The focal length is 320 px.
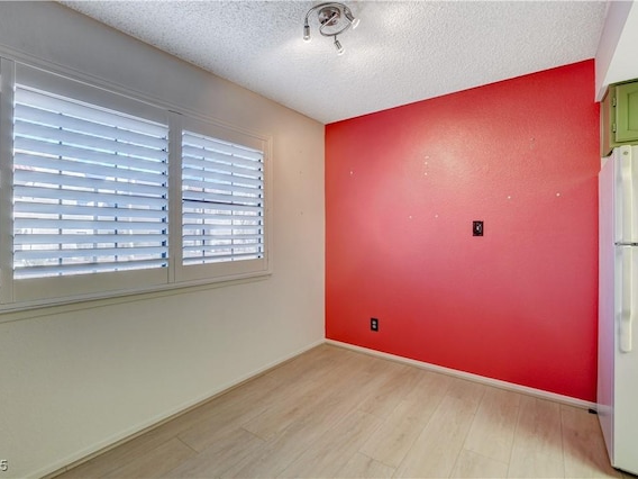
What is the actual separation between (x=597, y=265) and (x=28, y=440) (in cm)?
342

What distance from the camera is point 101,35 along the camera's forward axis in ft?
5.60

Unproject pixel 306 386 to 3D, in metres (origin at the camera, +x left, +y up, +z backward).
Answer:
(0.11, -1.16, -2.52)

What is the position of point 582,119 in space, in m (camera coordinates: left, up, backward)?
(-1.77, 0.81, -2.24)

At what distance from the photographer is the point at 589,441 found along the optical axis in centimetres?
193

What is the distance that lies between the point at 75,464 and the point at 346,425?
1504 mm

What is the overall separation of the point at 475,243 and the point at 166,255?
2326 mm

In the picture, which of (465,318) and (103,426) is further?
(465,318)

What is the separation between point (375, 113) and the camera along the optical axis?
10.1 ft

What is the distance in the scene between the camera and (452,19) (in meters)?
1.75

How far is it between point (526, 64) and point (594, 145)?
71 cm

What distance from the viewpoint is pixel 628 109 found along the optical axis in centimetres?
183

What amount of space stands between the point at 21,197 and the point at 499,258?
3029mm

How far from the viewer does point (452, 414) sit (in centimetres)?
218

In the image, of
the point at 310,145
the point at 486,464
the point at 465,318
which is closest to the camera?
the point at 486,464

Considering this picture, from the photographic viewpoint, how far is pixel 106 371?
1.73m

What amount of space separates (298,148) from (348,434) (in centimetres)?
239

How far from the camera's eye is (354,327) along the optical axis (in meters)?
3.29

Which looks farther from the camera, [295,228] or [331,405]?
[295,228]

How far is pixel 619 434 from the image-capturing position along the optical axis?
167cm

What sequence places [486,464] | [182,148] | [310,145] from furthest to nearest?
1. [310,145]
2. [182,148]
3. [486,464]

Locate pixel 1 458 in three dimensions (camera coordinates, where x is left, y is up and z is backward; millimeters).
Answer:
(1453, -1000, -1383)

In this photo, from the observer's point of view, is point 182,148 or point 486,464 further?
point 182,148
